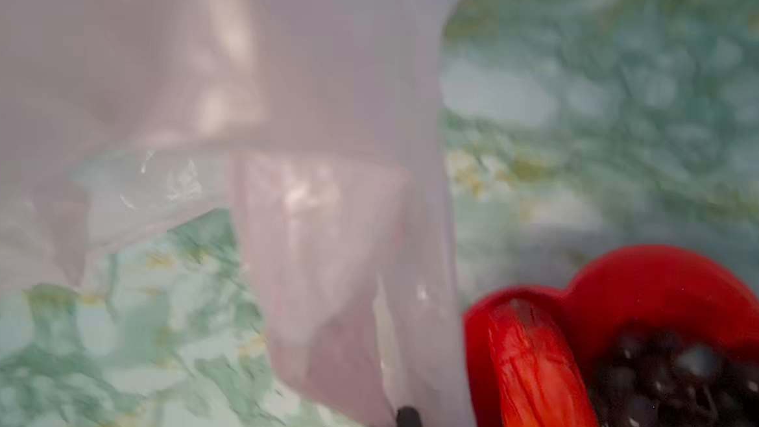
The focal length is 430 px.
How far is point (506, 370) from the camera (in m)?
0.210
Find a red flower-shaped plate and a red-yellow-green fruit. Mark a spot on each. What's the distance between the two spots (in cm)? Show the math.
Red flower-shaped plate: pixel (649, 287), depth: about 22.8 cm
Red-yellow-green fruit: pixel (545, 409), depth: about 20.4 cm
Offset in the image plane: about 8.0 cm
Depth offset = 22.8 - 20.4 = 2.4 cm
Total distance = sqrt(offset in the image plane^2 + depth offset^2) = sqrt(8.0^2 + 2.4^2) = 8.4 cm
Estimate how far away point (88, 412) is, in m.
0.334
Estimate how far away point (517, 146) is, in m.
0.292
